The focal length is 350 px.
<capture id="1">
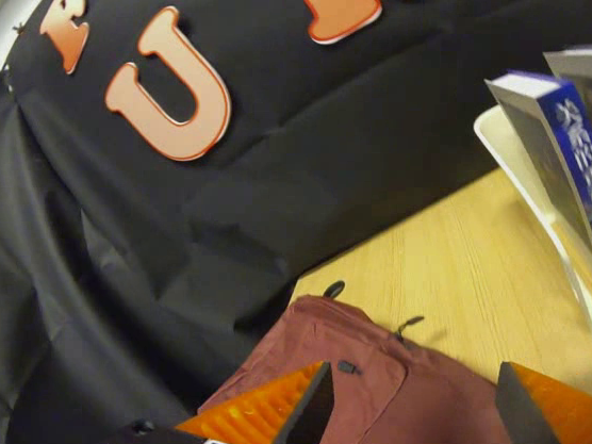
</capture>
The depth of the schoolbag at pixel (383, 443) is 23.6 cm.
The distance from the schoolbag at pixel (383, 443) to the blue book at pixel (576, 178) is 30.1 cm.
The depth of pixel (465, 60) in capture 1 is 43.4 cm.
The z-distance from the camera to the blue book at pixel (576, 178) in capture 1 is 18.1 cm.
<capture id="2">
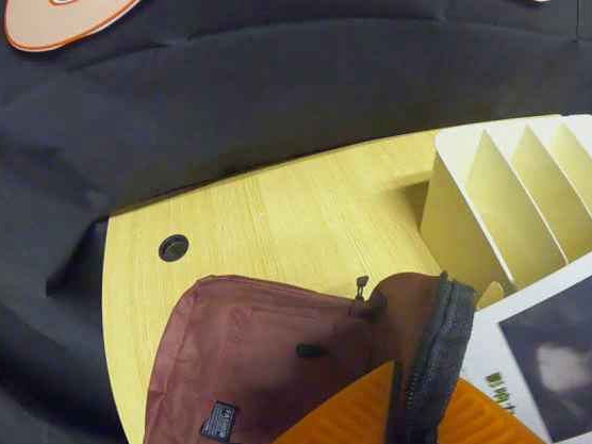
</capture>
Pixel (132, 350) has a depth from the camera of 43.5 cm.
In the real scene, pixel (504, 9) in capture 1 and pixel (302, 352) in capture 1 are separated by 64.1 cm, point to point.
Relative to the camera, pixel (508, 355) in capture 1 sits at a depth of 27.1 cm.
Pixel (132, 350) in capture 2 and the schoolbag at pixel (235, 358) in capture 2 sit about 22.0 cm from each other.
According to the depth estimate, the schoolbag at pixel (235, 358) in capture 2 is 32.9 cm from the camera.
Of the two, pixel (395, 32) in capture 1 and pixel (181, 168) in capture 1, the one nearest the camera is pixel (395, 32) in capture 1.
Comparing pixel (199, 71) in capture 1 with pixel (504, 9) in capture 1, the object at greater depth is pixel (199, 71) in capture 1.
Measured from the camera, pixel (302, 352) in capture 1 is 40.6 cm away.
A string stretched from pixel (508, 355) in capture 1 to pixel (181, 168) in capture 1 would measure 69.7 cm.
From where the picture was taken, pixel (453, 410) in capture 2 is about 8.8 cm away.
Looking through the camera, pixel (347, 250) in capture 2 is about 49.4 cm away.
